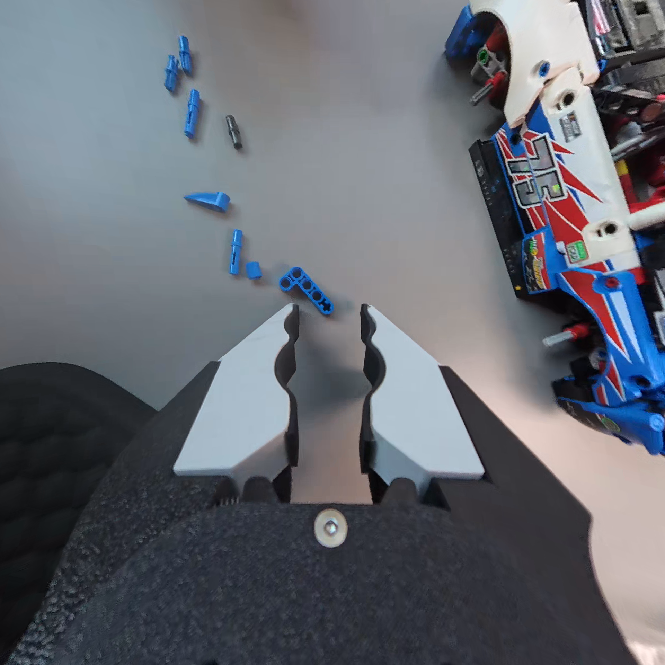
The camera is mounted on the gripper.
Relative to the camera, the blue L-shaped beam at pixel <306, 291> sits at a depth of 150 mm.
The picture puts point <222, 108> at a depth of 156 mm.
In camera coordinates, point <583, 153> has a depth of 131 mm.
